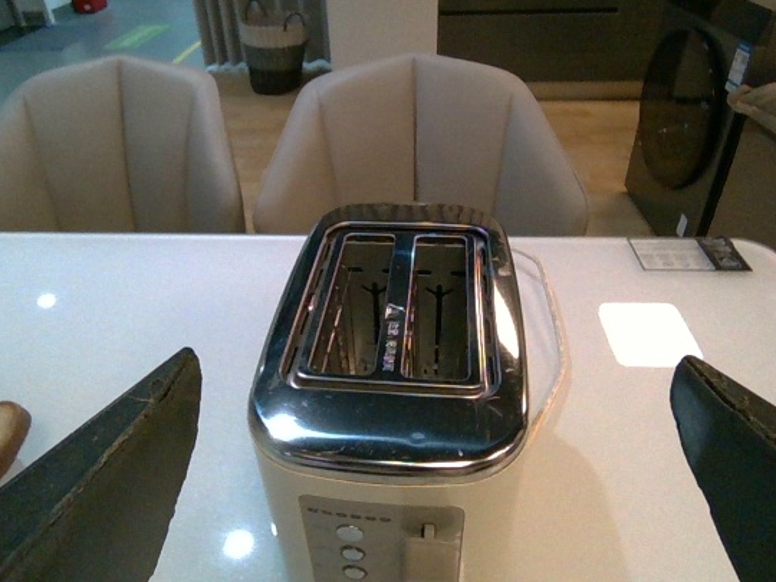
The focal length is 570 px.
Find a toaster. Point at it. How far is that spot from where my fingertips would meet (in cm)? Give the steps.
Where the fingertips would meet: pixel (433, 372), depth: about 10.0 cm
Toaster: pixel (390, 410), depth: about 29.0 cm
Forward = object depth - fingertip depth = 29.0 - 10.0 = 19.0 cm
Right of the fingertips: about -0.7 cm
Down from the fingertips: about 6.2 cm
Distance = sqrt(forward^2 + right^2 + down^2) = sqrt(19.0^2 + (-0.7)^2 + 6.2^2) = 20.0 cm
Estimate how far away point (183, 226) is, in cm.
97.3
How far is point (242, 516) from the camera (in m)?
0.44
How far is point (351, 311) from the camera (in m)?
0.45
